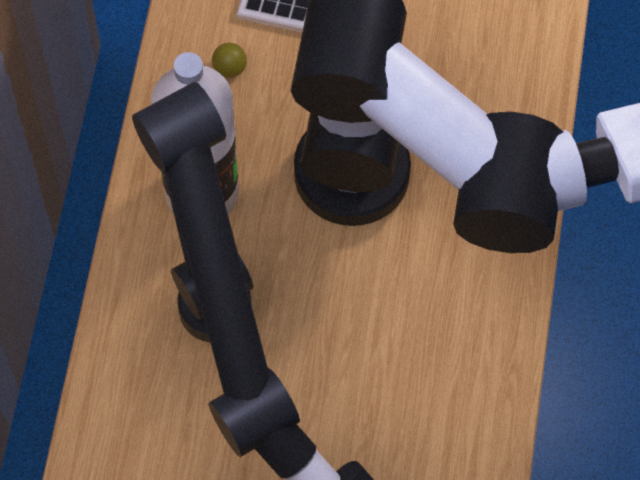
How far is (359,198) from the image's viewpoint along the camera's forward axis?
2.289m

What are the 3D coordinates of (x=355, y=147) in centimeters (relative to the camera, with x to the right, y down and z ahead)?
(3.9, -10.2, 215.7)

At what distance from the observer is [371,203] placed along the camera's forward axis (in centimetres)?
228.7

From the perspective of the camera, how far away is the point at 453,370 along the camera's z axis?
2242 mm

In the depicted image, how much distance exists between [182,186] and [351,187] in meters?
0.377

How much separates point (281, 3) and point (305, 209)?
0.273 meters

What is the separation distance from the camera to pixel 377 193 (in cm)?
229.2

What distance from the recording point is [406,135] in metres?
2.042

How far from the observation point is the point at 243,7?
7.922 feet

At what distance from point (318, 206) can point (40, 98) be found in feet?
2.543

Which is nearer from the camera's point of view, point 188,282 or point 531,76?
point 188,282

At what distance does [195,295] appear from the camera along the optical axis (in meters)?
2.147

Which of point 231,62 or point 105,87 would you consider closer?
point 231,62

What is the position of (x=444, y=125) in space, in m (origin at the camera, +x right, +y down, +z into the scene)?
(0.128, -0.118, 2.025)

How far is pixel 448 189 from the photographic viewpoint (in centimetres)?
233.4

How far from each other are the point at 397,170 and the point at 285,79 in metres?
0.195

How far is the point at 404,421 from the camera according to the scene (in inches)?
87.30

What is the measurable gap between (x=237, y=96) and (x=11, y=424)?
0.919 m

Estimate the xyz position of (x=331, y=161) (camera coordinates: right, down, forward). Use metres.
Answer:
(0.013, -0.087, 2.187)

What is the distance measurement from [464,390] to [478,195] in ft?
1.022

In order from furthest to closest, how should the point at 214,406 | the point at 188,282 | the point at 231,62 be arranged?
the point at 231,62 → the point at 188,282 → the point at 214,406

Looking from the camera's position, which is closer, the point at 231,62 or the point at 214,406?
the point at 214,406

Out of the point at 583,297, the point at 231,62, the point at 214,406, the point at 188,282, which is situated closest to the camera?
the point at 214,406
